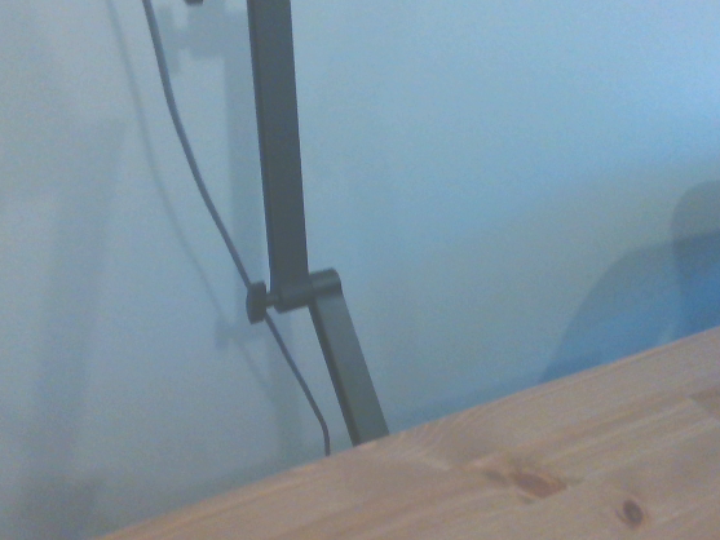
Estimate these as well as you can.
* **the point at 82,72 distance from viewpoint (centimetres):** 60.0
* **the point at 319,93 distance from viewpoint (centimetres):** 70.4
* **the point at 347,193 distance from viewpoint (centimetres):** 78.3
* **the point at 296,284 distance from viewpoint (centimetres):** 60.3
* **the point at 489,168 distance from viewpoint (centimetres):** 85.9
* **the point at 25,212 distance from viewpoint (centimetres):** 63.8
